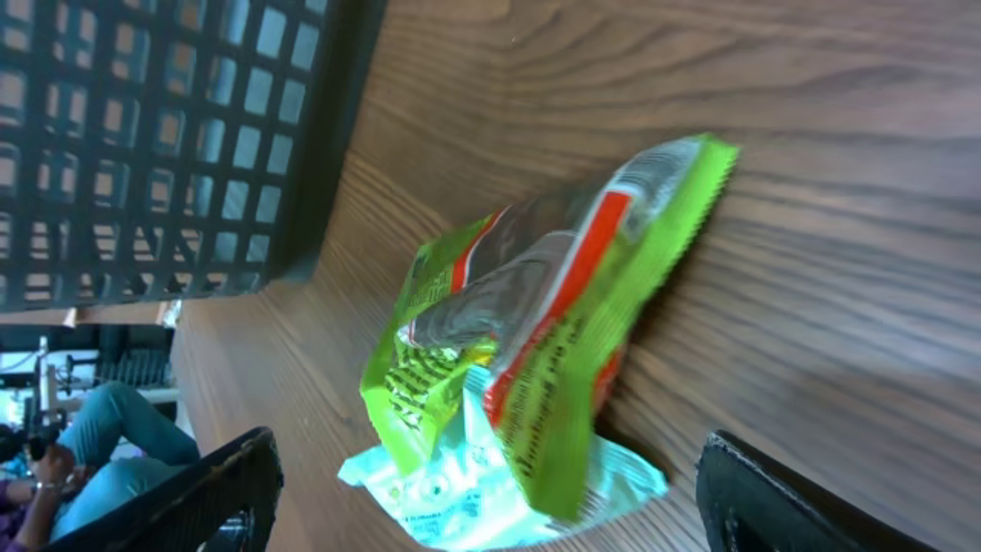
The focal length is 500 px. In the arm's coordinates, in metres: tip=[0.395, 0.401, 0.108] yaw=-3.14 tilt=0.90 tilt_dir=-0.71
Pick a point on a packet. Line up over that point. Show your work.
Packet: pixel (529, 285)
Spot straight below the gripper: (710, 397)
Offset right in the picture ~ -0.026 m
Offset up in the picture ~ 0.037 m
Picture right, in the arm's axes = (cos(yaw), sin(yaw)) = (cos(-3.14), sin(-3.14)) = (-1.000, -0.002)
Picture up, in the arm's axes = (-sin(yaw), cos(yaw)) = (0.002, -1.000)
Move = offset right * picture right + offset up * picture up = -0.026 * (-1.000, -0.002) + 0.037 * (0.002, -1.000) = (0.026, -0.037) m
Goal = tip + move = (0.395, 0.401) + (0.026, -0.037) = (0.421, 0.364) m
Length of the move = sqrt(0.026**2 + (-0.037)**2) = 0.045 m
Lined up before moving (within 0.02 m)? 0.045 >= 0.02, so no
